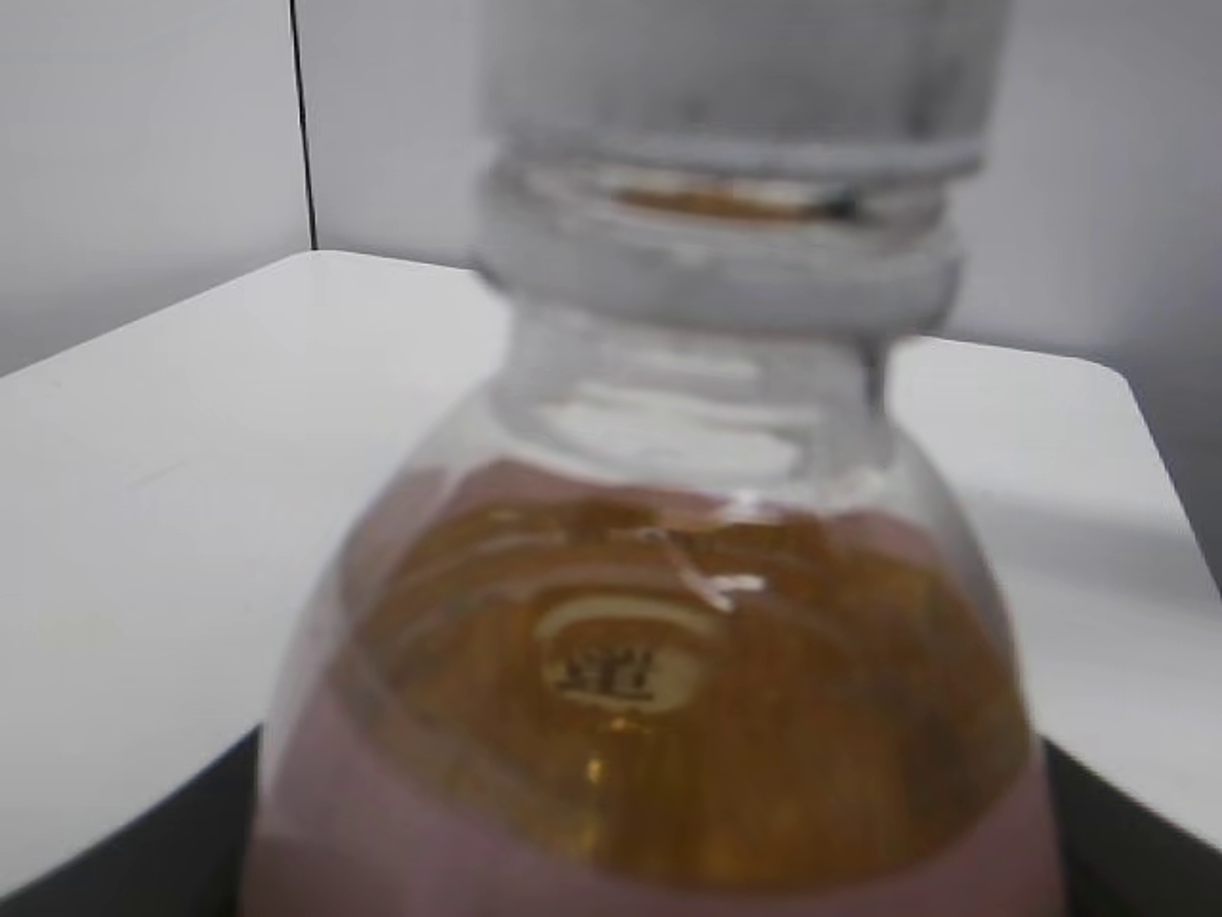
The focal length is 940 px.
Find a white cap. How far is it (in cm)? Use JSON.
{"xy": [808, 90], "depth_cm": 56.8}
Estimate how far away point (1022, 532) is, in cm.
40.6
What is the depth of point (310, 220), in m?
0.717
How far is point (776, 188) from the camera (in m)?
0.593
